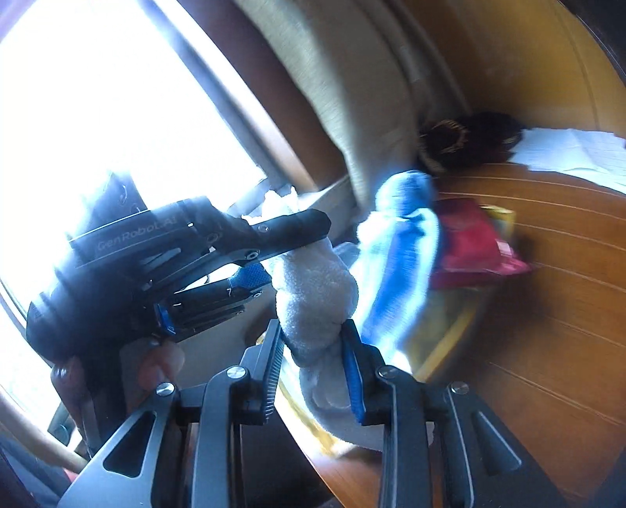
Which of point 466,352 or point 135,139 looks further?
point 135,139

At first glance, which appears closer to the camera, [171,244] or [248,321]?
[171,244]

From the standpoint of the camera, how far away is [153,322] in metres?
0.11

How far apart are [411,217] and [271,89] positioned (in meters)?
0.33

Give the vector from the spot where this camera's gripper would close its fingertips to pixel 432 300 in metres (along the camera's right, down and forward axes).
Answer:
(0.096, -0.007, 0.046)

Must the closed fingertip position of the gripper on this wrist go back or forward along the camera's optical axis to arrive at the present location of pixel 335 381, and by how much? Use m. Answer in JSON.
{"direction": "back", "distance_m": 0.020}

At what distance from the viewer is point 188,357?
364 millimetres

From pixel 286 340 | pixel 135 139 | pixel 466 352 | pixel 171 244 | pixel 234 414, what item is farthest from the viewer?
pixel 135 139

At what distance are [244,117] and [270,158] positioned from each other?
11.1 centimetres

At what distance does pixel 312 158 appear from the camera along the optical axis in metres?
0.41

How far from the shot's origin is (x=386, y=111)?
343 mm

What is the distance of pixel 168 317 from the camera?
12.8 cm

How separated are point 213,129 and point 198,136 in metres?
0.04

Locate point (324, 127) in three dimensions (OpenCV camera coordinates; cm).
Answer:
(2.3, -24.6, 38.4)

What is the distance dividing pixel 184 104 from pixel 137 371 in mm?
544

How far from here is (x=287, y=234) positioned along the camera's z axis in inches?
4.67

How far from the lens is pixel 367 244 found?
243 millimetres

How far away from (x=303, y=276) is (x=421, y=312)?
107mm

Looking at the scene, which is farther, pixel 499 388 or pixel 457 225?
pixel 457 225

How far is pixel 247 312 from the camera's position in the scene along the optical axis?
41.1 cm

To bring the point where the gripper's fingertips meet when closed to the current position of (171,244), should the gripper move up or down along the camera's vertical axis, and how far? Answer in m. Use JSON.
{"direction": "up", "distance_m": 0.044}

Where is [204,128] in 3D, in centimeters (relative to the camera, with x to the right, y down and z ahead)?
(-23.2, -29.4, 42.5)

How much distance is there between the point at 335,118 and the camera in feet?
1.08

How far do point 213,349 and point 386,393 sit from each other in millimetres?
390

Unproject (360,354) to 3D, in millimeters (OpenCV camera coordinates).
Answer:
(19, 36, 90)

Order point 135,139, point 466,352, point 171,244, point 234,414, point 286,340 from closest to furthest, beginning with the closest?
point 234,414
point 171,244
point 286,340
point 466,352
point 135,139

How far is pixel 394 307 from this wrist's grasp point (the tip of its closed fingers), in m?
0.08
